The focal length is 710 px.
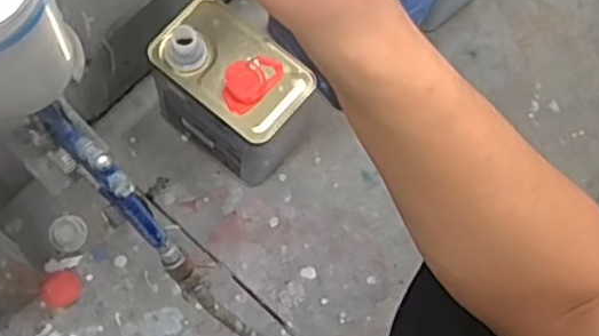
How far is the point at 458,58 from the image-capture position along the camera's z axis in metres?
1.03

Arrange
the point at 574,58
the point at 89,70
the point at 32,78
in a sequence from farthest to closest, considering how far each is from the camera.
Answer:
1. the point at 574,58
2. the point at 89,70
3. the point at 32,78

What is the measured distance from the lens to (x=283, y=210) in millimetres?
906

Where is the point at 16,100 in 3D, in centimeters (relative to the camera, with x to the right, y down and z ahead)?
(-18.8, -4.5, 46.5)

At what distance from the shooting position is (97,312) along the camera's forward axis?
834mm

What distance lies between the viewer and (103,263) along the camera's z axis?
853 mm

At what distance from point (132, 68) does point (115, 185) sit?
0.39m

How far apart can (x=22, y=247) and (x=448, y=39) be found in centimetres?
63.9

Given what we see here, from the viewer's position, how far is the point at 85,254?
2.798ft

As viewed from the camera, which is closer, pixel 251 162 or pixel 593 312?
pixel 593 312

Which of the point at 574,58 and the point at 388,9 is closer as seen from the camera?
the point at 388,9

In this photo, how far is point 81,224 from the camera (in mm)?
863

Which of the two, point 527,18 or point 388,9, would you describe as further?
point 527,18

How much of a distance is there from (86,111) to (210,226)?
21.9 cm

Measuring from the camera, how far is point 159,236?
0.62 meters

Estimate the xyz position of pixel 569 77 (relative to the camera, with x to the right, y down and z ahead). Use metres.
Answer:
(0.368, -0.124, 1.005)

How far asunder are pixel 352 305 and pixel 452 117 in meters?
0.59

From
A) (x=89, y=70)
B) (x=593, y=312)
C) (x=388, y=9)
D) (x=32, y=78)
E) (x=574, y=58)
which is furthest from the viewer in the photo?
(x=574, y=58)

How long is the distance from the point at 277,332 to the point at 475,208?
54.9 centimetres

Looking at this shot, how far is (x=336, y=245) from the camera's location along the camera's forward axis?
899 mm

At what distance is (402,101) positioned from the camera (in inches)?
12.10

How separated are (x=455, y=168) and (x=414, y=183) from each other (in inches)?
0.99

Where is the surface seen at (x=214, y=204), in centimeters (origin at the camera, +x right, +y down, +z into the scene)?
(-10.8, 4.6, 90.0)
